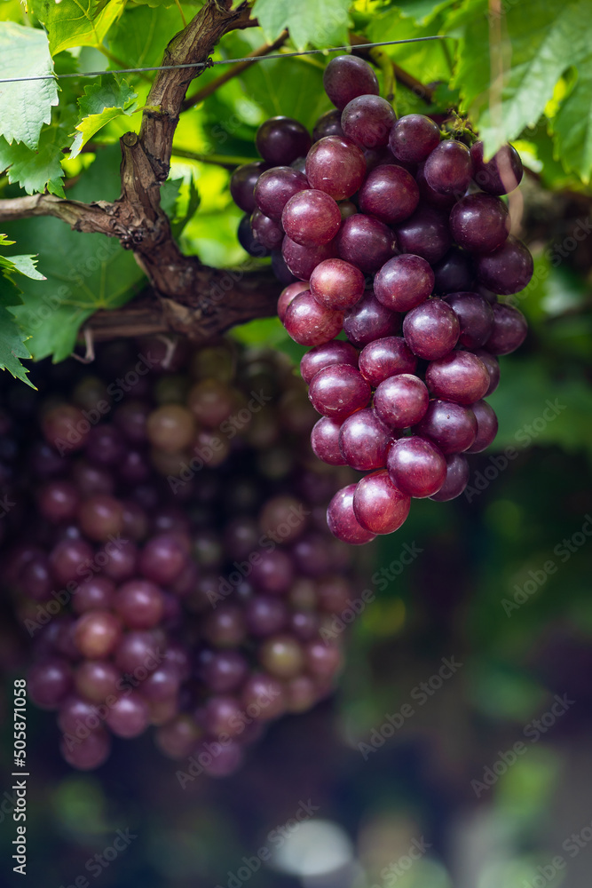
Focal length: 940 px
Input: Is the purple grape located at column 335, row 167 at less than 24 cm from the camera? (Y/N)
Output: N
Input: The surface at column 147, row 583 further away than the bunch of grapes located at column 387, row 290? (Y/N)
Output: Y
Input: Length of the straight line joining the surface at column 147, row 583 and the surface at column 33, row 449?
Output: ~9.7 cm
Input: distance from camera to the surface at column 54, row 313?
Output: ~48.5 cm
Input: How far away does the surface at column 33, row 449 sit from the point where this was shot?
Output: ~51.8 cm
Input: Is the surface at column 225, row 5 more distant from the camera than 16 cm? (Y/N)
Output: Y
